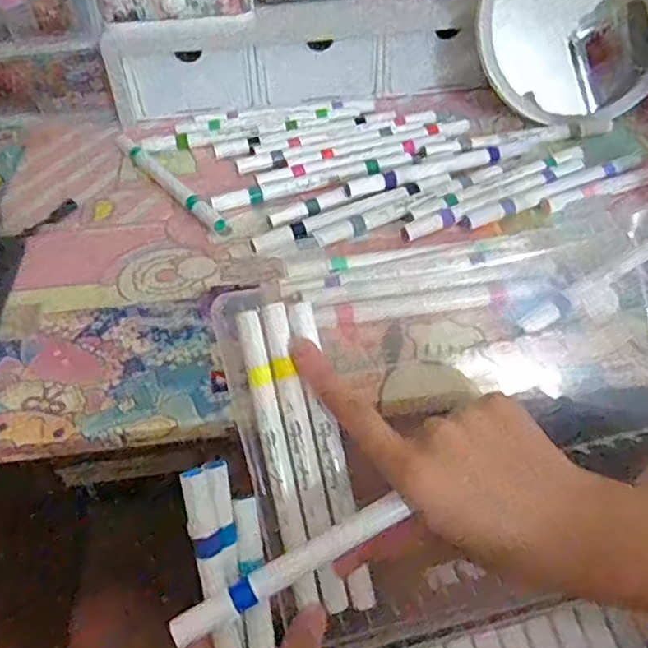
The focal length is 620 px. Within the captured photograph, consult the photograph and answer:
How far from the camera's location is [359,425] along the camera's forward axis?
303 millimetres

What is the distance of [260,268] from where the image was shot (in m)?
0.41

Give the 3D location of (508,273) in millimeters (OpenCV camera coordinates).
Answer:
(119, -33, 398)

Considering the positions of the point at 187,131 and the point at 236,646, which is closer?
the point at 236,646

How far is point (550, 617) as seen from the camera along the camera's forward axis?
13.34 inches

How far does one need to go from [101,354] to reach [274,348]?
0.12 metres

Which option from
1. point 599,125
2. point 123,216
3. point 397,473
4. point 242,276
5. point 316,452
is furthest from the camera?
point 599,125

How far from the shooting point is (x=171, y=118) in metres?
0.55

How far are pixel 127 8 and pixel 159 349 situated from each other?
1.054 ft

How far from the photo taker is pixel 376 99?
579 mm

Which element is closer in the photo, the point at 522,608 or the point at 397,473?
the point at 397,473

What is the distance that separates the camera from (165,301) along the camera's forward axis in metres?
0.40

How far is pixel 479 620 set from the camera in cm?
33.8

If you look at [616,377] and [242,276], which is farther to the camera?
[242,276]

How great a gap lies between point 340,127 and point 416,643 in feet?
1.28

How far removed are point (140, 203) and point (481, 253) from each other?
0.861 feet

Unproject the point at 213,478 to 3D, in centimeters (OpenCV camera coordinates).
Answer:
(-5.3, 7.4, 30.1)

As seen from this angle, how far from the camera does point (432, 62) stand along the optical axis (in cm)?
57.6

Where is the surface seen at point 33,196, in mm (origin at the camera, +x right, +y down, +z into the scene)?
(-231, -101, 482)

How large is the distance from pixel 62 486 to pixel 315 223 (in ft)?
0.76

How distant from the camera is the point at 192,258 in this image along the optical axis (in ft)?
1.40

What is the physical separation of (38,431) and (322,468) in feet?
0.51

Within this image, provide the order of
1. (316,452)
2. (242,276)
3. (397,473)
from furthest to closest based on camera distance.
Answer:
(242,276) → (316,452) → (397,473)
